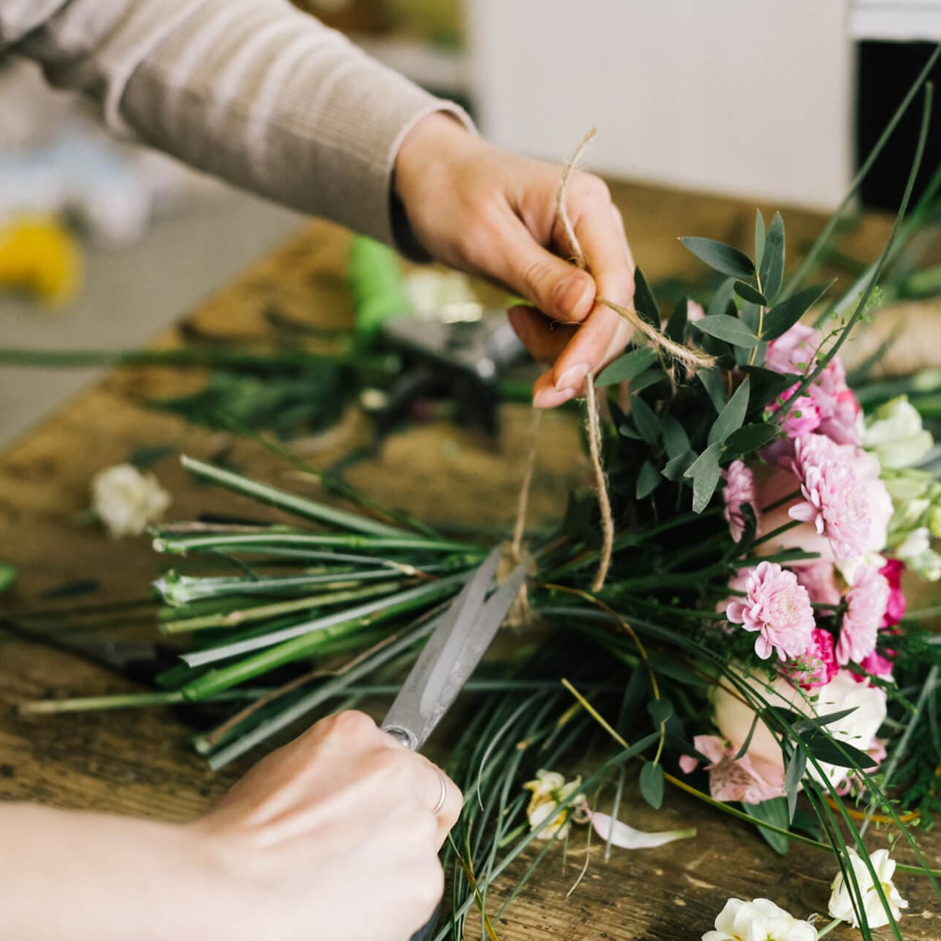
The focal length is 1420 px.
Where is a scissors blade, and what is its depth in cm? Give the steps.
Position in the image: (453, 653)
Endpoints: (399, 739), (526, 560)
Size in pixels = sqrt((526 - 399)^2 + (739 - 560)^2) = 219 px
Actual size ≈ 9.4 cm
Distance = focal length * actual size / size in pixels = 1420 * 9.4 / 219 = 60.9 cm
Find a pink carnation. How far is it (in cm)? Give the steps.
Position in the image: (842, 495)
Endpoints: (809, 435), (872, 552)
Size in pixels = sqrt((872 - 809)^2 + (552 - 435)^2) = 133 px
Actual size ≈ 5.5 cm
Distance = focal length * actual size / size in pixels = 1420 * 5.5 / 133 = 58.7 cm
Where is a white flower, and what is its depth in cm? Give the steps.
Position in the image: (803, 704)
Endpoints: (717, 724), (886, 714)
Size in pixels = sqrt((886 - 717)^2 + (724 - 714)^2) = 169 px
Actual size ≈ 7.3 cm
Distance = focal length * actual size / size in pixels = 1420 * 7.3 / 169 = 61.3 cm
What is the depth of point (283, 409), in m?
0.898
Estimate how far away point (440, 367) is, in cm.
88.4
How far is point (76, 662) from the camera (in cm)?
72.5
